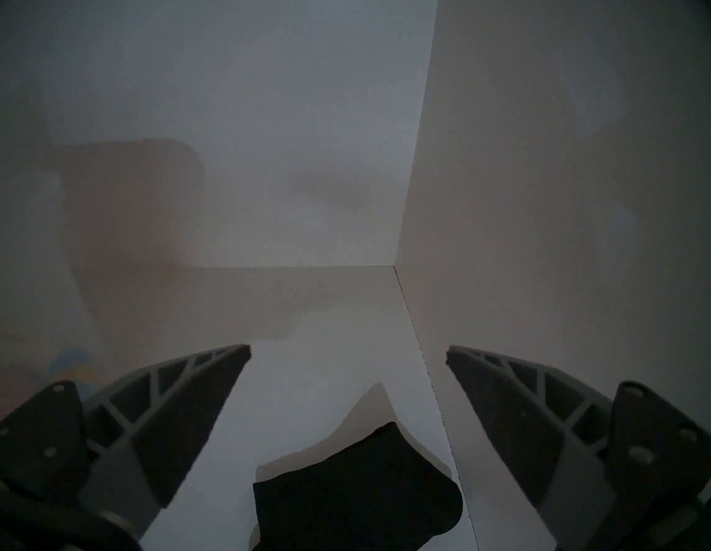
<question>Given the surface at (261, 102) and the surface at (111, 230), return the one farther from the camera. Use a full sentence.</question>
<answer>Given the surface at (261, 102) and the surface at (111, 230), the farther one from the lens is the surface at (111, 230).</answer>
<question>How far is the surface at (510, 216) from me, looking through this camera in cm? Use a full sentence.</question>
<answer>From the viewpoint of this photo, the surface at (510, 216) is 21 cm away.</answer>
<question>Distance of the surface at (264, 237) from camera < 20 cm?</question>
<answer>nope</answer>
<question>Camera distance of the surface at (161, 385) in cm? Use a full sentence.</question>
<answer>The surface at (161, 385) appears at a camera distance of 7 cm.</answer>
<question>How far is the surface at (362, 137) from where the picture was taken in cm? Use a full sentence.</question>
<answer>In camera coordinates, the surface at (362, 137) has a depth of 36 cm.</answer>
